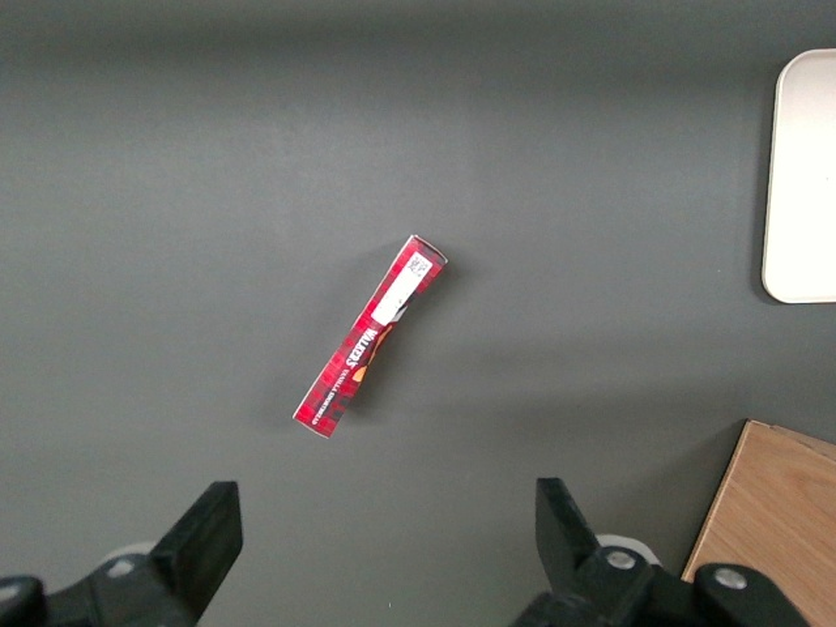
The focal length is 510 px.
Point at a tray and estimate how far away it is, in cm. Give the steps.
Pixel: (800, 183)
Endpoints: (798, 56), (798, 303)
Size in the image = 303 - 56 = 247 px
Physical size ~ 25.6 cm
Distance = focal length * physical size / size in the image = 510 * 25.6 / 247 = 52.9 cm
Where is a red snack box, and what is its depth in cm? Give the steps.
Pixel: (369, 335)
Endpoints: (308, 429), (430, 245)
Size in the image = sqrt((430 - 308)**2 + (429 - 245)**2) = 221 px
Physical size ~ 22.4 cm
Distance = focal length * physical size / size in the image = 510 * 22.4 / 221 = 51.7 cm
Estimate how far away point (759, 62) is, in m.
0.52
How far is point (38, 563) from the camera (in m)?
0.60
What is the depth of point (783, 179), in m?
0.54
